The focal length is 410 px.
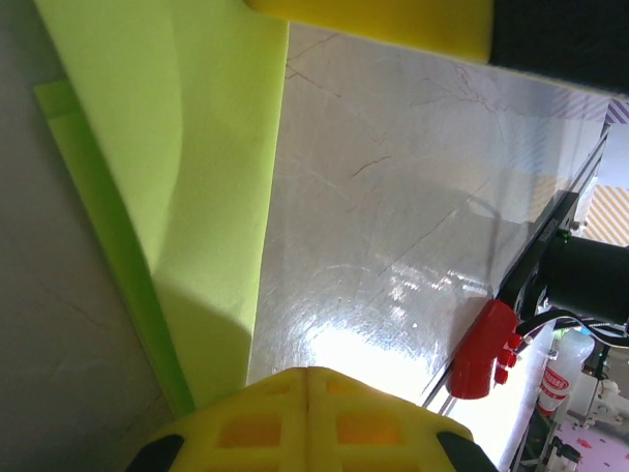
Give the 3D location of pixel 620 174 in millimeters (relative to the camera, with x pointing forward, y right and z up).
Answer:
(570, 425, 86)

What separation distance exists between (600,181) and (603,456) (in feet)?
14.348

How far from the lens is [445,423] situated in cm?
6.6

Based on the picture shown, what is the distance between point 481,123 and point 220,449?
0.509ft

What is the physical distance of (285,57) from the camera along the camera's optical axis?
72 millimetres

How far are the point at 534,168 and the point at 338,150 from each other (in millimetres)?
217

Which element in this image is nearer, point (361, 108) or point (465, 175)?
point (361, 108)

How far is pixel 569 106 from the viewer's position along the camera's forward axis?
0.301m

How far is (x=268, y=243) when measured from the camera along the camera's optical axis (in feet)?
0.280

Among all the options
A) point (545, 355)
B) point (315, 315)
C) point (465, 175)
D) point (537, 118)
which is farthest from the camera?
point (545, 355)

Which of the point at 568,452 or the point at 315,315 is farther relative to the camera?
the point at 568,452

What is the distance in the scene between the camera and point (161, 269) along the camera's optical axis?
0.213ft

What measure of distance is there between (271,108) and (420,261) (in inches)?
3.90

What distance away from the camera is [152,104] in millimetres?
57

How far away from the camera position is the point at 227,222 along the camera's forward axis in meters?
0.073

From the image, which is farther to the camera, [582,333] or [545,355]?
[582,333]

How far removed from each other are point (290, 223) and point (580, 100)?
342 millimetres

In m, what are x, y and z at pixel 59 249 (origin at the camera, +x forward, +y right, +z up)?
(0.053, -0.034, -0.002)

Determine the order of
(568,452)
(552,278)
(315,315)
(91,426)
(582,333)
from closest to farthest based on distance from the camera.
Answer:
(91,426), (315,315), (552,278), (582,333), (568,452)

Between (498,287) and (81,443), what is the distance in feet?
0.862

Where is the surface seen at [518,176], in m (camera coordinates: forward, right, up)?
(0.238, 0.119, 0.035)

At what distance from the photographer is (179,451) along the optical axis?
0.193 feet

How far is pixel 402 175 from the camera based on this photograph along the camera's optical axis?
0.124 meters
